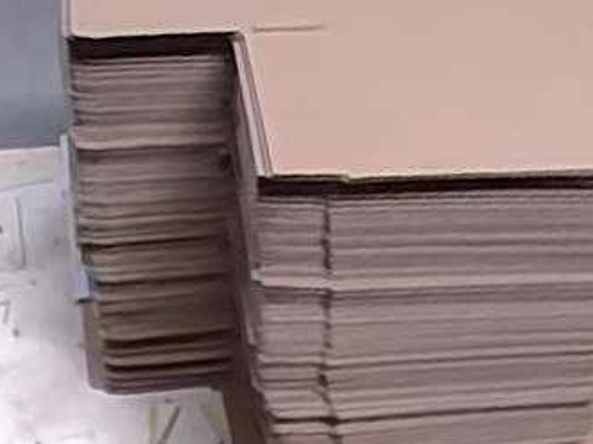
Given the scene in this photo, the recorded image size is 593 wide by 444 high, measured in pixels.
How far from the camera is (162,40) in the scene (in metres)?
1.031

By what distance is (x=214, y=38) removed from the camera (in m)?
1.042

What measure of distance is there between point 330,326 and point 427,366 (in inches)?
4.44

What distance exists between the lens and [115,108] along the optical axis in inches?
42.70

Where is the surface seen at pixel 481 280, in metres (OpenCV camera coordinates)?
(0.156, 0.049, 1.033)

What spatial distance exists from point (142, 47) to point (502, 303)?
1.284 feet

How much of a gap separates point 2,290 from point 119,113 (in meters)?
0.458

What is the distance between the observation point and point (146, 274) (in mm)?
1214

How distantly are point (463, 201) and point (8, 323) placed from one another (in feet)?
2.253

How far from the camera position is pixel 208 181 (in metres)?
1.149

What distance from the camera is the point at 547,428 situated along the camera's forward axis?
1219mm

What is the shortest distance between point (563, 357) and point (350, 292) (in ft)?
0.767

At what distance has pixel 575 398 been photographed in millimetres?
1181

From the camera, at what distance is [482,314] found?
1060mm

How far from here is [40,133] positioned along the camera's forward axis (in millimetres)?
1983

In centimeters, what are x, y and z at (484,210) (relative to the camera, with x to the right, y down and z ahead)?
(15.0, -1.0, 97.4)

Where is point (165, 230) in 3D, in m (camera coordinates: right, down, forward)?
(-0.134, 0.008, 1.175)
